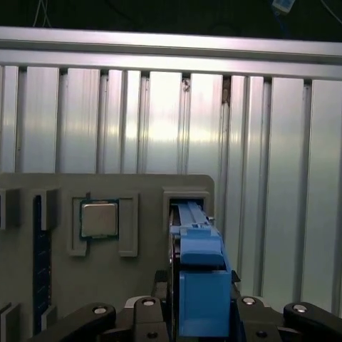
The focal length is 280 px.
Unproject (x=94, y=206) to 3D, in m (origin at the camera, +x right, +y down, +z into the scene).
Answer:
(-0.069, 0.033, 0.257)

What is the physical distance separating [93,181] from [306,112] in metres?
0.219

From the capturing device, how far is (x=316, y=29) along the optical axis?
1100mm

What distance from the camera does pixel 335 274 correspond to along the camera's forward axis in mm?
277

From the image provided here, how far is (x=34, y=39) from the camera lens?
10.85 inches

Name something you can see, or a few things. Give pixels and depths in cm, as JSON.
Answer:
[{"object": "blue bracket", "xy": [204, 300], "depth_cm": 11.4}, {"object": "processor chip", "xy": [99, 219], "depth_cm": 25.8}]

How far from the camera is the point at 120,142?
0.278 metres

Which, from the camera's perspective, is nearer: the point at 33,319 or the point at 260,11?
the point at 33,319

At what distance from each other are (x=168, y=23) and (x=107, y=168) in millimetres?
1003

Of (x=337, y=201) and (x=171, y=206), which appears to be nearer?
(x=171, y=206)

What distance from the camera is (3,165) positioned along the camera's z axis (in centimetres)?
27.8

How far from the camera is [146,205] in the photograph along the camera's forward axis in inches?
10.48

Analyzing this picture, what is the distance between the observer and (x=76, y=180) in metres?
0.267

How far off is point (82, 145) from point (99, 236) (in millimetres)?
90

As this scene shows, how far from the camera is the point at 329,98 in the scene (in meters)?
0.277

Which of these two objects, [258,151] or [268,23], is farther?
[268,23]

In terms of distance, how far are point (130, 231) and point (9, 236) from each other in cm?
11.7

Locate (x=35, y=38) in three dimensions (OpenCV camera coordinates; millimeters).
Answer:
(-132, -129, 276)
